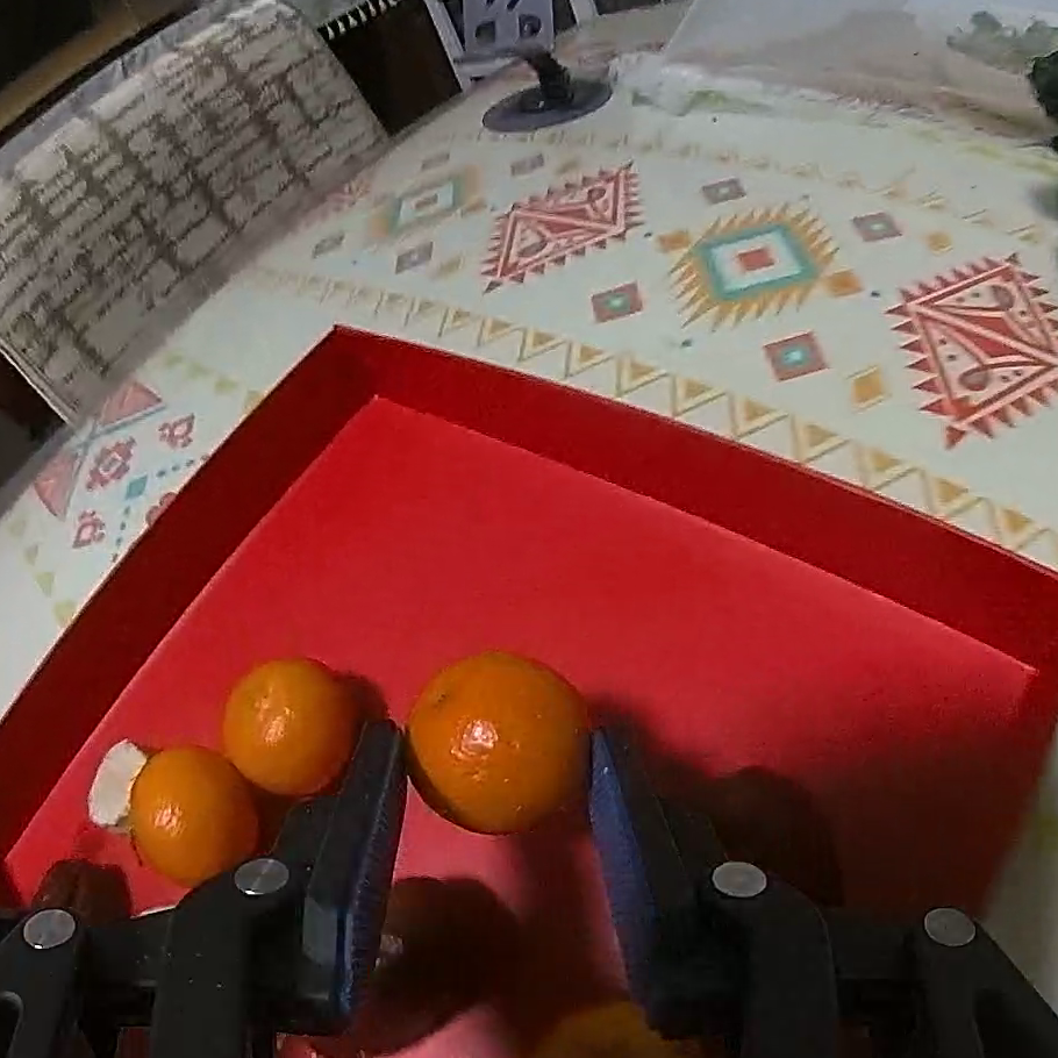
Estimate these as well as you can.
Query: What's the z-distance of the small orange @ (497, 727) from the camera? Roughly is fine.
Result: About 11 centimeters.
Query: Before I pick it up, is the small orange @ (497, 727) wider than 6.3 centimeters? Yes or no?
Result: No.
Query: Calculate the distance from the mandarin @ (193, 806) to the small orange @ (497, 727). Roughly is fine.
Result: About 8 centimeters.
